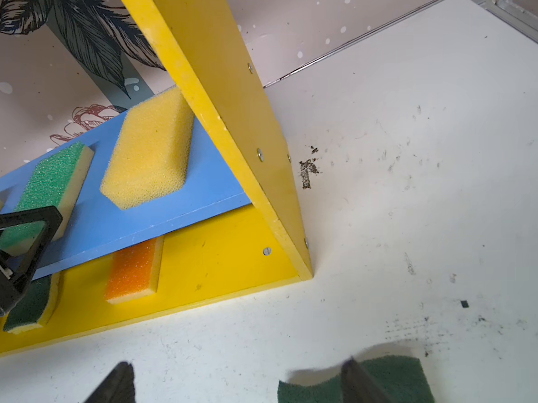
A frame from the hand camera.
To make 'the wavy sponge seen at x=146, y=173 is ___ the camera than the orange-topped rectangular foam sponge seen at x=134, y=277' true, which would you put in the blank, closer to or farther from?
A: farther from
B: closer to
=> B
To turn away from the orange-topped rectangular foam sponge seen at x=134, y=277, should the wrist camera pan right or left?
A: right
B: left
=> A
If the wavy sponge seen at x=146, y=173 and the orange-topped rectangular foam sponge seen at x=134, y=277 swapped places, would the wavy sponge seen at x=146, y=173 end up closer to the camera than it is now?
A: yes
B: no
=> B
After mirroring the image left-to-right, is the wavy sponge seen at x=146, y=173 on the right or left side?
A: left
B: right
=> B
